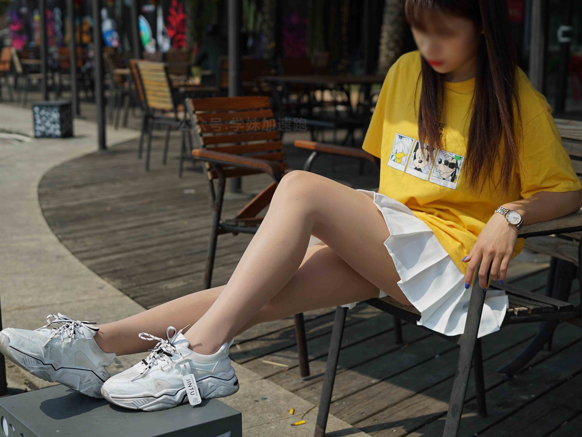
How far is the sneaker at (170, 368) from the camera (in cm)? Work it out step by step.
Opposite edges: (101, 388), (233, 368)
Physical size across the line of sight ≈ 26.6 cm
Size in the image = √((233 - 101)² + (388 - 368)²) = 134 px
Focal length ≈ 940 px
Distance = focal length × physical size / size in the image = 940 × 26.6 / 134 = 186.6 cm
